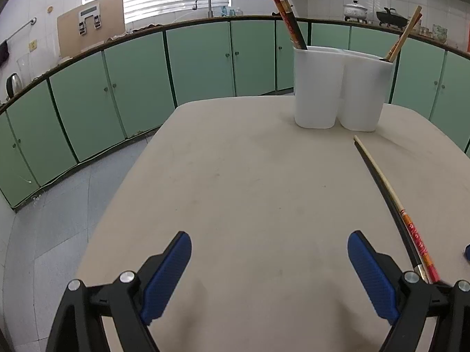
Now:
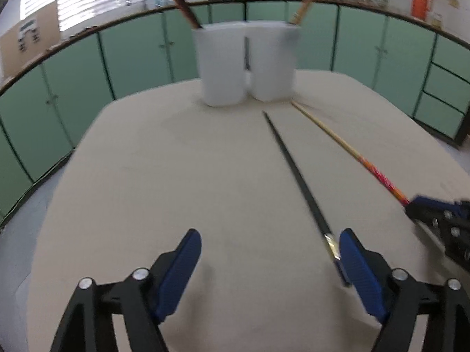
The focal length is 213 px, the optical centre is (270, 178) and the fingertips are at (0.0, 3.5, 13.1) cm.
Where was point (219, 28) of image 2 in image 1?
[320, 52]
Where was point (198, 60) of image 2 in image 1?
[294, 79]
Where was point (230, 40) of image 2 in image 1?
[330, 66]
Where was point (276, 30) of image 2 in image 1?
[372, 64]
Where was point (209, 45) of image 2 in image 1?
[309, 66]
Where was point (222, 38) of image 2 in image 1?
[323, 62]
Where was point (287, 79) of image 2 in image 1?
[377, 112]
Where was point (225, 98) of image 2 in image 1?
[317, 121]
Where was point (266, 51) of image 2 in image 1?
[360, 82]
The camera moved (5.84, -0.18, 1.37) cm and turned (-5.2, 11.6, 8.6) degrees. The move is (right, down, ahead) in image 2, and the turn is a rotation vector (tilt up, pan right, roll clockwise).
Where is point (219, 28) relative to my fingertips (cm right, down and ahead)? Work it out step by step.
In image 1: (320, 52)
Lens distortion: too large to triangulate
Estimated depth ≈ 21.3 cm
Right of the camera ≈ -6.4 cm
Down from the camera ≈ -18.9 cm
Offset = (right, down, depth) - fingertips = (-6.4, -18.9, 21.3) - (0.0, 3.5, 13.1) = (-6.4, -22.4, 8.2) cm
Would the fingertips close on that exact spot? no
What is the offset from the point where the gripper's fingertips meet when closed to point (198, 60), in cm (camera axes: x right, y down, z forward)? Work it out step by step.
In image 1: (294, 79)
Lens distortion: too large to triangulate
Estimated depth ≈ 25.0 cm
Right of the camera ≈ -9.9 cm
Down from the camera ≈ -16.3 cm
Offset = (right, down, depth) - fingertips = (-9.9, -16.3, 25.0) - (0.0, 3.5, 13.1) = (-9.9, -19.8, 11.9) cm
Would the fingertips close on that exact spot? no
